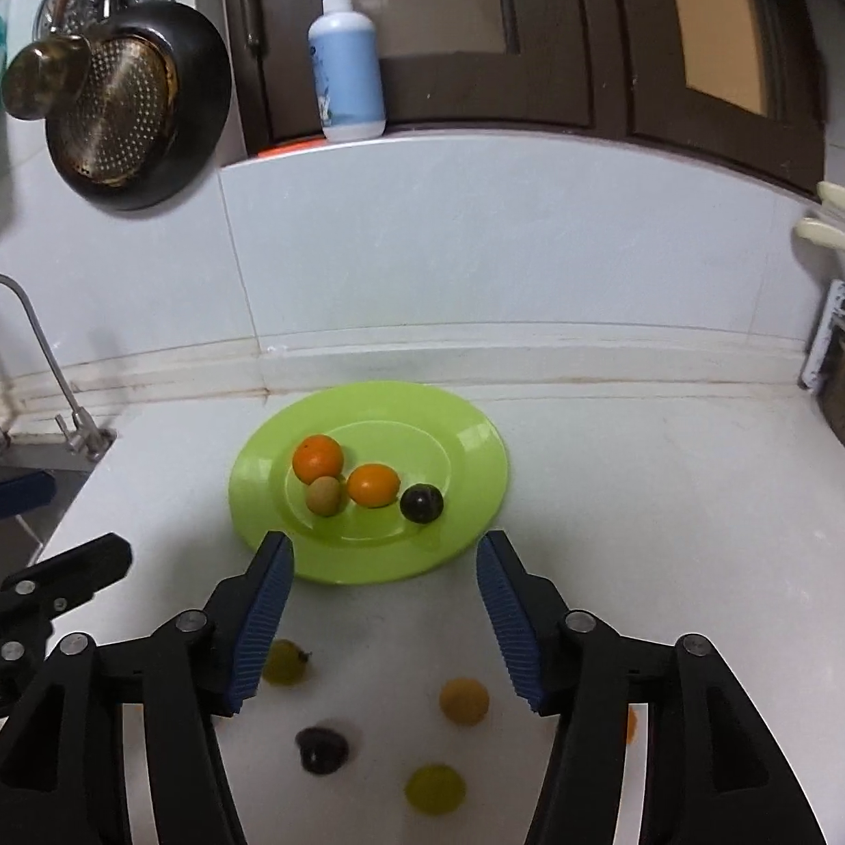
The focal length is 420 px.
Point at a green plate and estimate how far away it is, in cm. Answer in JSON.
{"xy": [468, 504], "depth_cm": 29.1}
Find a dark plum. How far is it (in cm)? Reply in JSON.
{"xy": [321, 750], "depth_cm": 16.1}
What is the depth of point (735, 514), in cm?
25.5
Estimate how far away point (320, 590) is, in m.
0.263
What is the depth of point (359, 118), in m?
0.297
